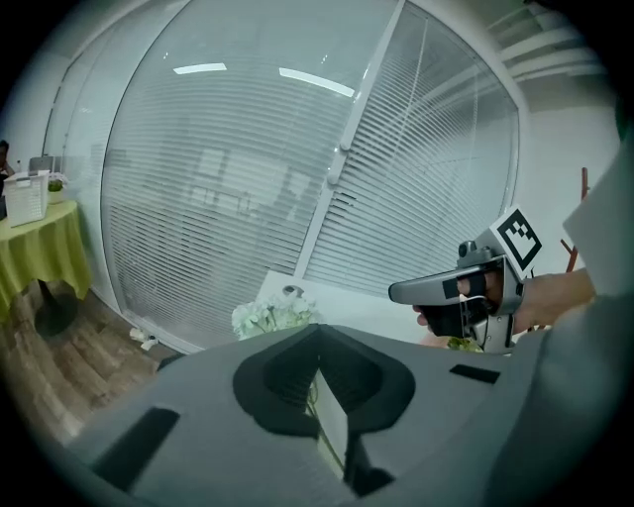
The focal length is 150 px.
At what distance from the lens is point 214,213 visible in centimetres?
42.3

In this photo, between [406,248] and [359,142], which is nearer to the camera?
[359,142]

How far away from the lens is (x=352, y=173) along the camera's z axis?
0.43 metres

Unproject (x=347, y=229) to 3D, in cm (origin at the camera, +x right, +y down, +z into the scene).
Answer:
(9.9, -7.6, 48.6)

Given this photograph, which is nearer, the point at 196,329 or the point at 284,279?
the point at 284,279

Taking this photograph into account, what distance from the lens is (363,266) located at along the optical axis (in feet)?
1.76

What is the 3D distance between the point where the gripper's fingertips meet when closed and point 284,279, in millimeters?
369

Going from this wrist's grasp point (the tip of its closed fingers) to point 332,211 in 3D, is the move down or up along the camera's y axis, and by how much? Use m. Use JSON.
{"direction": "up", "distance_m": 0.182}

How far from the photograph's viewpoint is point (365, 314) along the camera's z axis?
43.4 cm

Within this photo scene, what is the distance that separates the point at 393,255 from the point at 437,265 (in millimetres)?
270

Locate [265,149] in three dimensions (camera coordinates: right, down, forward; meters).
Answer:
(-0.151, -0.303, 0.376)

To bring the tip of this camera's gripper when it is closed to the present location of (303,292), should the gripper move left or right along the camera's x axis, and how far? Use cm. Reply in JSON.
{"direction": "left", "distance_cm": 4.8}

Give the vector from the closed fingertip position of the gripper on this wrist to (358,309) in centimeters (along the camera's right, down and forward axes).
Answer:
(12.1, 12.9, 33.9)

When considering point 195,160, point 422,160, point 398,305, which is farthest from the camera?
point 398,305

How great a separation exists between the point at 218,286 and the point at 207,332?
12.51 inches

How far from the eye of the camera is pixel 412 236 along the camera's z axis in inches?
20.48

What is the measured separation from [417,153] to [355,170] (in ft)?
0.86

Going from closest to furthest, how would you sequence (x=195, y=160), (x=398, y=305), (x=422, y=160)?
(x=195, y=160), (x=422, y=160), (x=398, y=305)

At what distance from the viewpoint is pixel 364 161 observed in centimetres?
42.1

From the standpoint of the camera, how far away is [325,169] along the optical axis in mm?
410

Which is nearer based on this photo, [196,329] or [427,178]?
[427,178]

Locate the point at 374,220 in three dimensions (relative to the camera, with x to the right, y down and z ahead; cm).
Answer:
(19.7, -10.9, 48.6)

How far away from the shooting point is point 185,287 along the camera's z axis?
1.644 feet

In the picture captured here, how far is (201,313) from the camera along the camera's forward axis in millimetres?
548

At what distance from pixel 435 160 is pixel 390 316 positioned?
0.61 meters

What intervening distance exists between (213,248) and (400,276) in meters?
0.72

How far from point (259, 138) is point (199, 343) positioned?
995 mm
